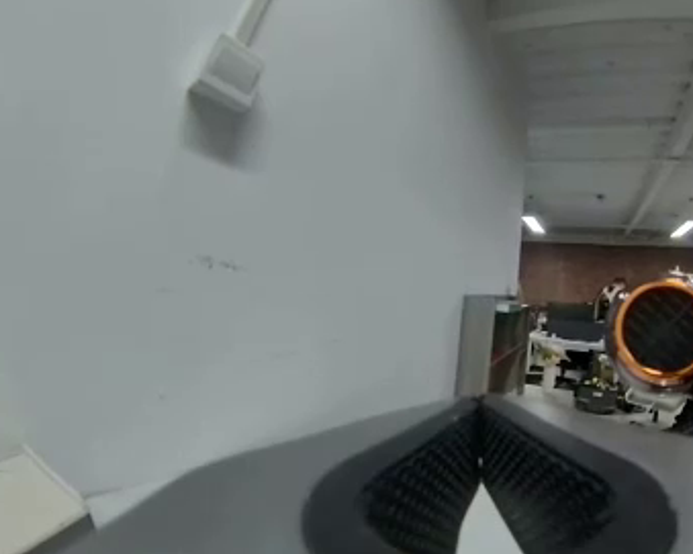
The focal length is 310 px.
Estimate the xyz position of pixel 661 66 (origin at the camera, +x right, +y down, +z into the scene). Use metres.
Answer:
(1.874, -1.392, 0.996)

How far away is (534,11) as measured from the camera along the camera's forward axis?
0.994m

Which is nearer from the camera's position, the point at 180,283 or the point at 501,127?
the point at 180,283

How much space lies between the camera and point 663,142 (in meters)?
1.623

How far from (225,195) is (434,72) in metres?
0.795

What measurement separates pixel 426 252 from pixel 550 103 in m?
2.097

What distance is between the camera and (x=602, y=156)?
7.395ft

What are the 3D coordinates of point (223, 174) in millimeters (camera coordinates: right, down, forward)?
(-191, -148, 472)

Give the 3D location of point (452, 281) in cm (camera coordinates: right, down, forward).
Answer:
(37.9, 1.8, 107.7)

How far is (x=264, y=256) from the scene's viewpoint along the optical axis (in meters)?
0.541

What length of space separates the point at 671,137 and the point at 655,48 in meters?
1.098

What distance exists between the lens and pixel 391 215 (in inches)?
30.68

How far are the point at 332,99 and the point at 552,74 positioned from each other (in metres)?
2.037

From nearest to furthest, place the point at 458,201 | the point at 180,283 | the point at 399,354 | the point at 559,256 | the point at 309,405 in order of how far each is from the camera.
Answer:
the point at 180,283, the point at 309,405, the point at 399,354, the point at 458,201, the point at 559,256

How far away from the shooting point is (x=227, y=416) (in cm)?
50.6

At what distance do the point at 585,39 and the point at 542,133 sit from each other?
1.219 meters

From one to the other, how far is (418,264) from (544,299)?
4.492m

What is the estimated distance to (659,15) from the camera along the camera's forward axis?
1.928ft

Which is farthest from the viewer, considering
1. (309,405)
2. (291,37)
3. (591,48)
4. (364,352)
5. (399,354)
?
(591,48)

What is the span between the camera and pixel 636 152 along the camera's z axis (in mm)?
1943

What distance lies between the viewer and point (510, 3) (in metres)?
1.079

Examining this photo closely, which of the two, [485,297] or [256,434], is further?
[485,297]

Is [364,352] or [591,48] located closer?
[364,352]
